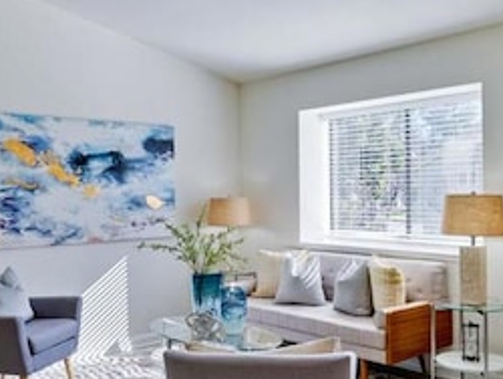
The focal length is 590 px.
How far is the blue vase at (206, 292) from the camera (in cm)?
378.1
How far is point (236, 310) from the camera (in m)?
3.576
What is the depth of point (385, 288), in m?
4.062
